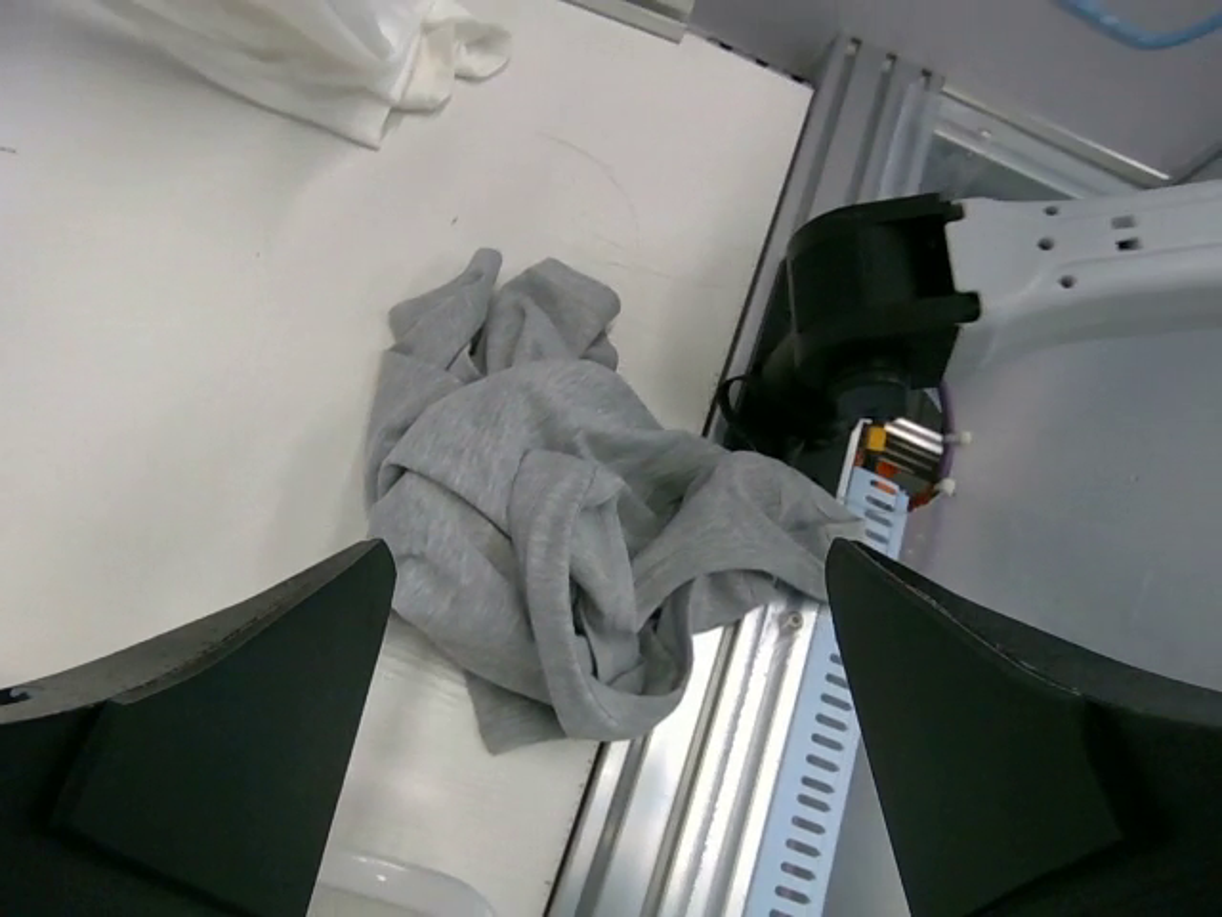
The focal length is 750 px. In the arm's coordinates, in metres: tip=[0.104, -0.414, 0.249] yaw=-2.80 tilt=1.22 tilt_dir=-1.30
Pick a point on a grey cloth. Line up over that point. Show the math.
Grey cloth: at (569, 535)
Going straight down, the gripper lands at: (539, 644)
Offset right in the image: about 0.010 m
Offset up in the image: about 0.041 m
Image right, in the arm's axes = (cos(yaw), sin(yaw)) = (cos(-2.80), sin(-2.80)) = (-0.942, -0.335)
Image up, in the arm's axes = (-sin(yaw), cos(yaw)) = (0.335, -0.942)
Move = offset right * image right + offset up * image up = 0.010 * (-0.942, -0.335) + 0.041 * (0.335, -0.942) = (0.004, -0.042) m
Goal = tip + move = (0.104, -0.414) + (0.004, -0.042) = (0.108, -0.456) m
Length of the move = sqrt(0.004^2 + (-0.042)^2) = 0.042 m
Lined up before moving (within 0.02 m)? 0.042 >= 0.02, so no
